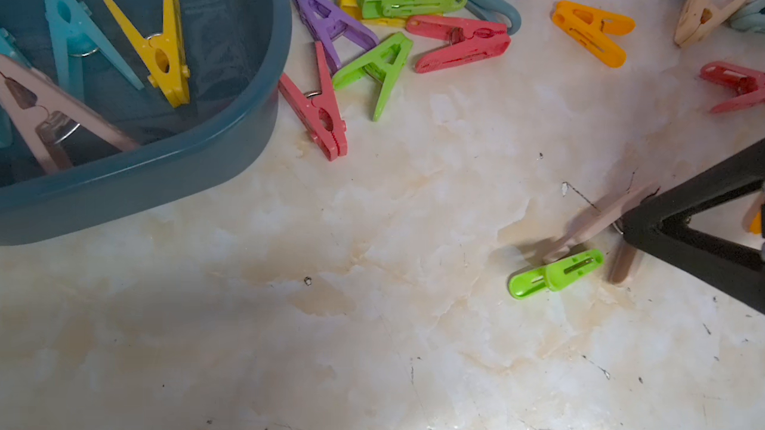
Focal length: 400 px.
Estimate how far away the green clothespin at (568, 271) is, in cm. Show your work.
Real size ≈ 5.1 cm
Opposite edges: (510, 292), (603, 259)
Size in the image = √((603 - 510)² + (292 - 259)²) = 99 px
Distance = focal length · real size / size in the image = 400 · 5.1 / 99 = 20.6 cm
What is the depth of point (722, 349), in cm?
21.5
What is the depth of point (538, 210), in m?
0.212
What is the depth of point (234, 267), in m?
0.178
